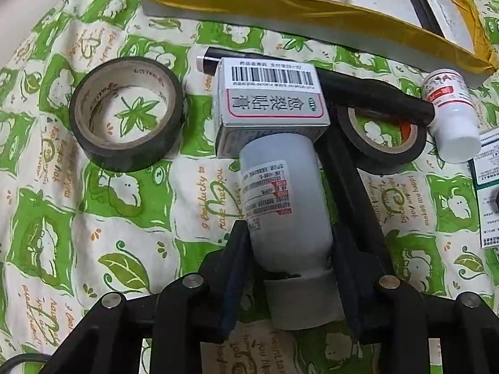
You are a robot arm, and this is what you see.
How wide is the white bottle @ column 282, row 189 where the fingers would close on it? Report lengths in inches.
1.2 in
how far is it the green quilt @ column 131, row 224 to the white bottle @ column 282, row 189
Report lengths in inches.
2.6 in
Where along the depth axis is the green quilt, counting from the camera? Report lengths in inches.
4.0 in
